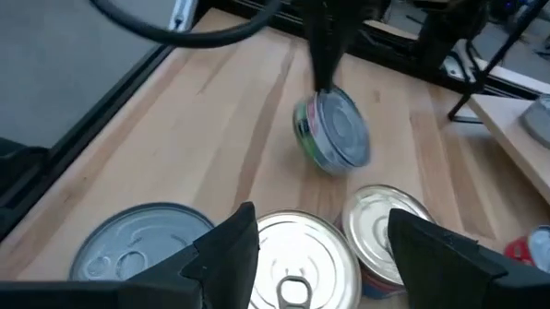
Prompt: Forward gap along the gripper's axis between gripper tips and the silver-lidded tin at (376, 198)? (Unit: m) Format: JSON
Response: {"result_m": 0.126}

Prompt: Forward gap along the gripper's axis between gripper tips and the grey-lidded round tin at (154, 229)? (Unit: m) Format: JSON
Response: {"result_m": 0.069}

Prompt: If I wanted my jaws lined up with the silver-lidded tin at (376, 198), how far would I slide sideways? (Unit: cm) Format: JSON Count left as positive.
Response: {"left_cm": -5.2}

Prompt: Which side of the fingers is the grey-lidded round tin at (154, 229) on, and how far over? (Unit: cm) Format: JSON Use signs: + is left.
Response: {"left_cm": 10.3}

